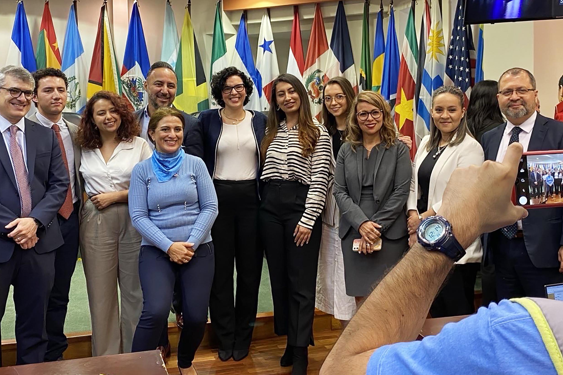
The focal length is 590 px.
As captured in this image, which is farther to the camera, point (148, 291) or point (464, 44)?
point (464, 44)

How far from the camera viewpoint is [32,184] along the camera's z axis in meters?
2.88

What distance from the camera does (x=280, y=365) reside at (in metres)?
3.49

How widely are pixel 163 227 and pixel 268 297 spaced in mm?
1644

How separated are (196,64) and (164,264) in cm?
406

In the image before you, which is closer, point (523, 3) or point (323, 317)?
point (523, 3)

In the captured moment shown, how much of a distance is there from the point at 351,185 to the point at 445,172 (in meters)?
0.51

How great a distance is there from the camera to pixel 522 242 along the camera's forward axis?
286 centimetres

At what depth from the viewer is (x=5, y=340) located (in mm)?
3409

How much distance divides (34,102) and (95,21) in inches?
149

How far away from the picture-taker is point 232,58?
6650 mm

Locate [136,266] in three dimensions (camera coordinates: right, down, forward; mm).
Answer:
(-796, 435, 3265)

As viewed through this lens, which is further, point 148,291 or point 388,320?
point 148,291

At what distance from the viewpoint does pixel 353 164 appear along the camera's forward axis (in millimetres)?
3220

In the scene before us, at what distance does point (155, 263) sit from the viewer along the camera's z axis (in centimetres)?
299

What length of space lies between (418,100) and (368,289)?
108 inches

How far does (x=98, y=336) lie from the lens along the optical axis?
3267 mm

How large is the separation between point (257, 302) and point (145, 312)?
0.87 meters

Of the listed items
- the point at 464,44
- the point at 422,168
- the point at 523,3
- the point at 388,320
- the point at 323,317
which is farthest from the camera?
the point at 464,44

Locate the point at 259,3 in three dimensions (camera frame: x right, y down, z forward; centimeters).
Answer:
(-25, -210, 666)

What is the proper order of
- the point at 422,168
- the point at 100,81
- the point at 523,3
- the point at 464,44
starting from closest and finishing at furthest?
the point at 523,3
the point at 422,168
the point at 464,44
the point at 100,81

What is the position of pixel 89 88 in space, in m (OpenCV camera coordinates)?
(-2.11, -1.09, 6.48)

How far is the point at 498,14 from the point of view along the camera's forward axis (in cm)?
278
